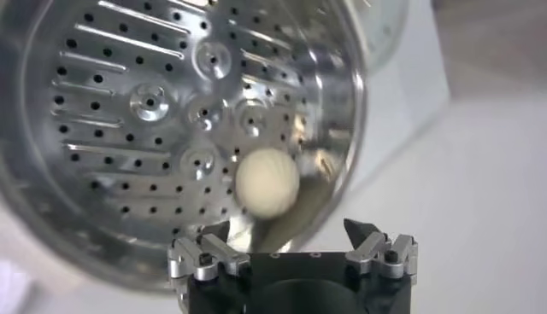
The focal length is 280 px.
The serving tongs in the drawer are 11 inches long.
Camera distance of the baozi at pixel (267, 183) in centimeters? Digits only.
29.8
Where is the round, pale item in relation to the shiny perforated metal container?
It is inside the metal container.
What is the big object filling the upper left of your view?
A metal steamer basket with holes
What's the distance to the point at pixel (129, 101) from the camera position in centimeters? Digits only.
25.2
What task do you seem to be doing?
You seem to be picking up or placing a bun-like item at the steamer.
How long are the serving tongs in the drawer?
The serving tongs are 11 inches long.
